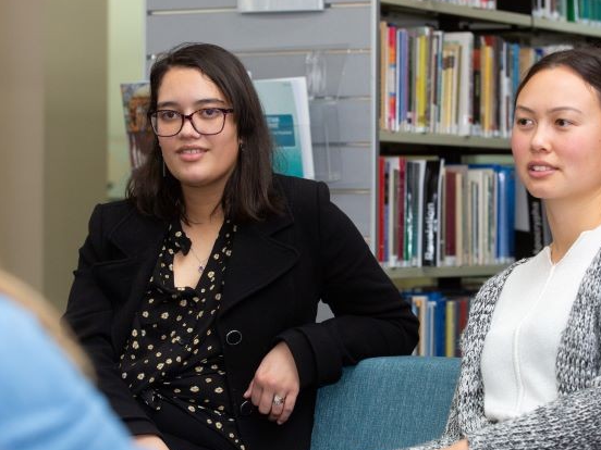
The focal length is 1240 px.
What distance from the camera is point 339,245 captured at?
2705 millimetres

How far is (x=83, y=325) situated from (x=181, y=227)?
0.99 ft

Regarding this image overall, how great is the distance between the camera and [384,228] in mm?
3983

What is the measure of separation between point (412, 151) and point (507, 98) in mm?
406

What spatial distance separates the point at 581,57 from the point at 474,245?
83.2 inches

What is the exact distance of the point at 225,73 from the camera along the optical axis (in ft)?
8.84

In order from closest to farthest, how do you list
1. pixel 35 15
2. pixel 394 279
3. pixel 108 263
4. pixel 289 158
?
pixel 108 263, pixel 289 158, pixel 394 279, pixel 35 15

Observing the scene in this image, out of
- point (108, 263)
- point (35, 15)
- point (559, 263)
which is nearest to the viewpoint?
point (559, 263)

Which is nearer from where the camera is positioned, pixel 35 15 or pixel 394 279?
pixel 394 279

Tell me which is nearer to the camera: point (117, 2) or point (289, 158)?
point (289, 158)

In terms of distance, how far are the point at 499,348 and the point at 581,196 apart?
0.31 meters

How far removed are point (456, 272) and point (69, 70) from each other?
269 centimetres

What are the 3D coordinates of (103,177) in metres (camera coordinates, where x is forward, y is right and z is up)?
(6.32, -1.01, 0.24)

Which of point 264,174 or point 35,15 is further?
point 35,15

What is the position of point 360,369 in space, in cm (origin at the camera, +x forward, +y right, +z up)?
(269, 13, -31)

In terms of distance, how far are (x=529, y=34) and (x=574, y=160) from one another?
271 cm

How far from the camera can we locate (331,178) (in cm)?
374

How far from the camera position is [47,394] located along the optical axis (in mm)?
723

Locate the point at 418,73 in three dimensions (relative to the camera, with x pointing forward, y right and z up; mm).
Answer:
(4076, 388, 499)

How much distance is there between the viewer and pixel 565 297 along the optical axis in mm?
2198

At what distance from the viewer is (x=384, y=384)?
2662 millimetres

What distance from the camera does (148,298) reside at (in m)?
2.65

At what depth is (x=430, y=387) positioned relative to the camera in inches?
103
